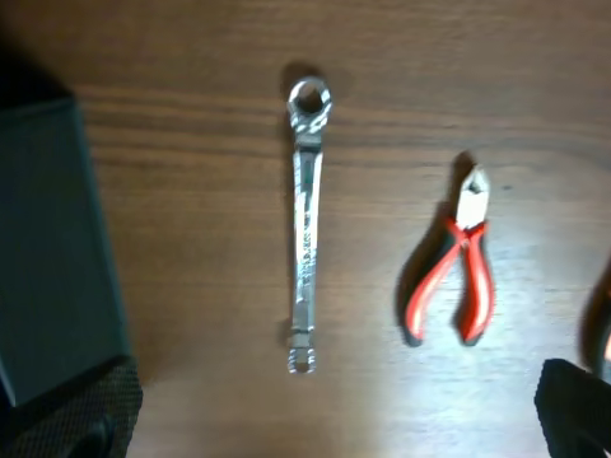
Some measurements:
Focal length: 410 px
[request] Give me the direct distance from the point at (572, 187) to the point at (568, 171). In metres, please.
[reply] ~0.010 m
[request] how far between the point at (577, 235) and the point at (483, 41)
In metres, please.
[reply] ~0.121 m
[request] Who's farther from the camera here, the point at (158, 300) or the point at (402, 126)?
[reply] The point at (158, 300)
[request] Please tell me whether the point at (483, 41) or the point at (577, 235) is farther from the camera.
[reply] The point at (577, 235)
